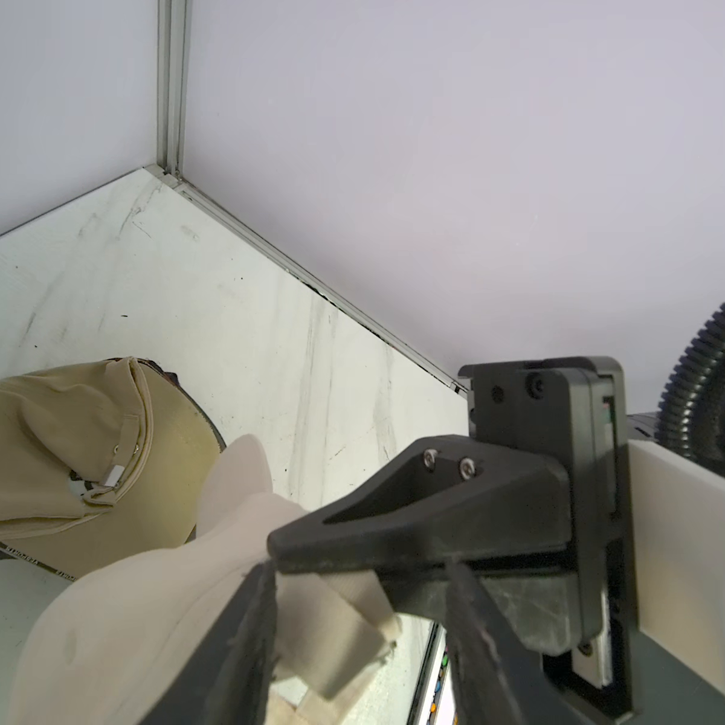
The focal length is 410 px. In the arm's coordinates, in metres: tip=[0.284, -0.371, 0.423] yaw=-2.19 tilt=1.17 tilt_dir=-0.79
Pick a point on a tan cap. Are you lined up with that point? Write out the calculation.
Tan cap: at (46, 452)
Spot straight below the gripper: (349, 596)
Gap right in the image ≈ -0.184 m
Gap up in the image ≈ 0.155 m
Image right, in the arm's axes = (cos(yaw), sin(yaw)) = (cos(-2.19), sin(-2.19)) = (-0.580, -0.814)
Image up, in the arm's axes = (-sin(yaw), cos(yaw)) = (0.814, -0.580)
Move = gap right * image right + gap up * image up = -0.184 * (-0.580, -0.814) + 0.155 * (0.814, -0.580) = (0.233, 0.060) m
Goal = tip + move = (0.284, -0.371) + (0.233, 0.060) = (0.517, -0.311) m
Length of the move = sqrt(0.233^2 + 0.060^2) = 0.241 m
Lined up (within 0.02 m)? 0.241 >= 0.02, so no
